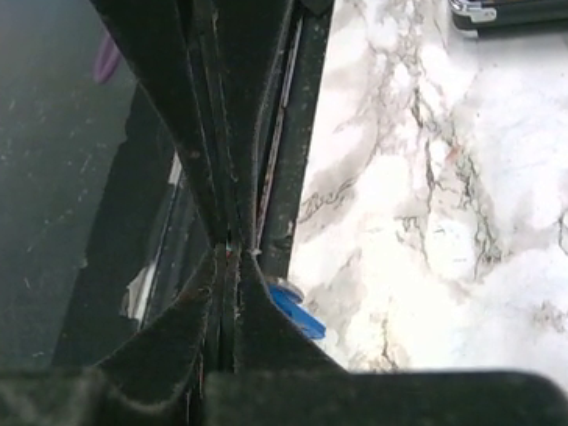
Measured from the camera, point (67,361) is 39.3 cm away.
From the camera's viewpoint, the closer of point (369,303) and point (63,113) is point (369,303).
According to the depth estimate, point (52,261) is 43.5 cm from the camera.
